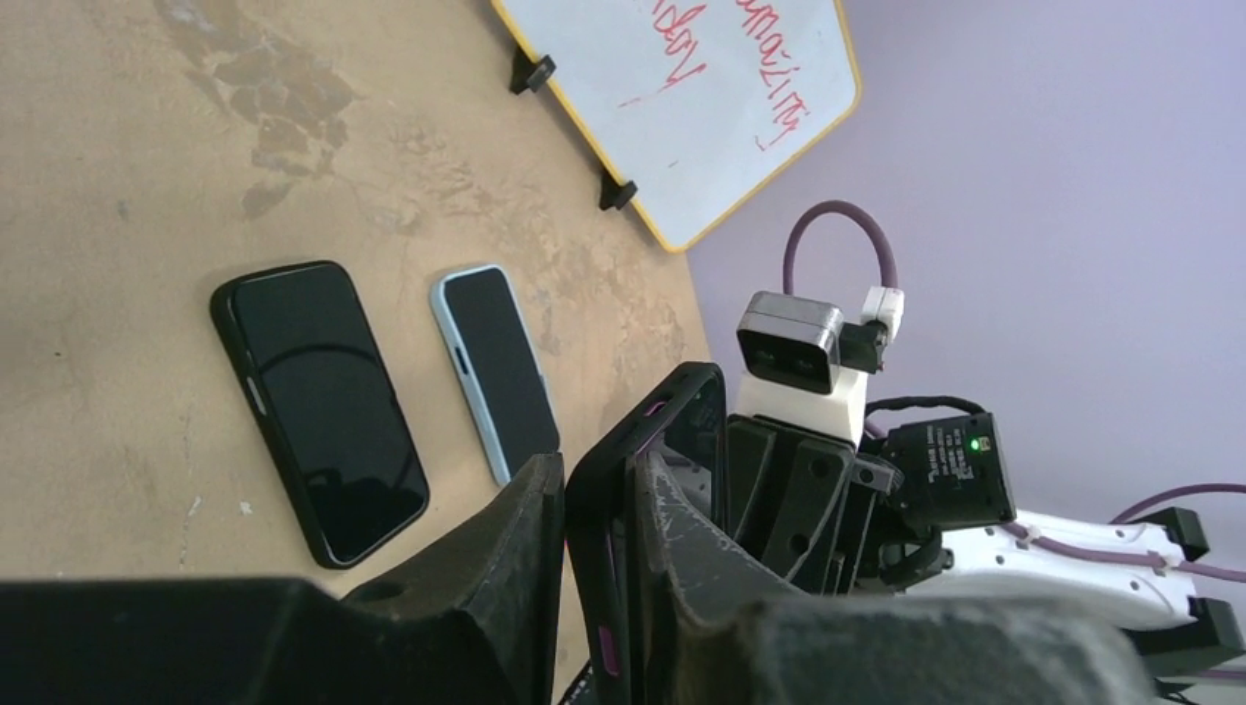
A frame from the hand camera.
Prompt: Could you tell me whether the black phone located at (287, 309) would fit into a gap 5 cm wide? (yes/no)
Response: No.

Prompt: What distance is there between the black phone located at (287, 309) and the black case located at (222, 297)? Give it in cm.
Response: Looks like 3.0 cm.

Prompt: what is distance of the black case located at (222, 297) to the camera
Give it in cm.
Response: Roughly 28.1 cm.

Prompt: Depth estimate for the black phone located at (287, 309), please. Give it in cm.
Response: Around 30.6 cm.

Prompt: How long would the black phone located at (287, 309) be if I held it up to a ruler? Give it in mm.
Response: My estimate is 148 mm.

